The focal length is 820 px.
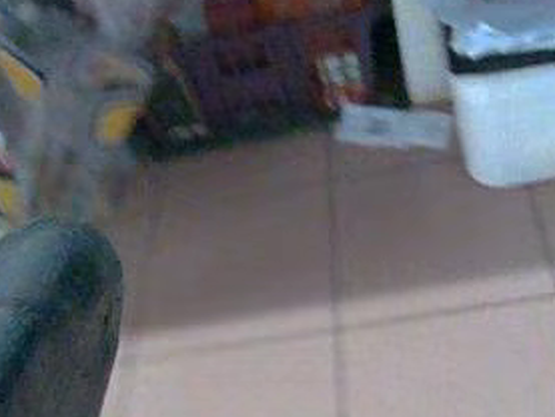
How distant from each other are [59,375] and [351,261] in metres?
0.995

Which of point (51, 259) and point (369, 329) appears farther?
point (369, 329)

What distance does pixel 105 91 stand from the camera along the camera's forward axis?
1.141 m

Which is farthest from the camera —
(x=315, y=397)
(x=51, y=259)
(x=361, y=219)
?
(x=361, y=219)

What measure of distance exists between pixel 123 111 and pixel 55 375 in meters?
1.084

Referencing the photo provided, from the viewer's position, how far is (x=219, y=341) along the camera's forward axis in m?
1.034

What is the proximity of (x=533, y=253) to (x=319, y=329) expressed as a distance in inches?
11.18

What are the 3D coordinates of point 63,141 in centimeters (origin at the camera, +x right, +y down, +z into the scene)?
(-28.7, -8.9, 111.7)

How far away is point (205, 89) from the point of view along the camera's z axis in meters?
1.256

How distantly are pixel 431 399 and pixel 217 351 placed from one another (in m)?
0.280

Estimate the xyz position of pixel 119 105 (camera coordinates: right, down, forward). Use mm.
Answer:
(-215, -140, 1132)

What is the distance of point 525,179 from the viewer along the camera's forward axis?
3.526ft

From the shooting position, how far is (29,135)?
1.093 meters

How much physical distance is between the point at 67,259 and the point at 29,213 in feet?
3.696

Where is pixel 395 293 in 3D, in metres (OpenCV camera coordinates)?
(0.148, 0.108, 1.013)

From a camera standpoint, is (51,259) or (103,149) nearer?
(51,259)

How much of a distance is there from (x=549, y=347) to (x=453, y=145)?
369 millimetres

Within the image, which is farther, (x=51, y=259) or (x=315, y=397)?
(x=315, y=397)

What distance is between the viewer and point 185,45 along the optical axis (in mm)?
1212

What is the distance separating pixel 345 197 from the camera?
1152 millimetres

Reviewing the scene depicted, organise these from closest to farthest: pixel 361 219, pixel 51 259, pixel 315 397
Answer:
1. pixel 51 259
2. pixel 315 397
3. pixel 361 219

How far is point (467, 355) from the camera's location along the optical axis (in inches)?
36.46

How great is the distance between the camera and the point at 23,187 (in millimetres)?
1141
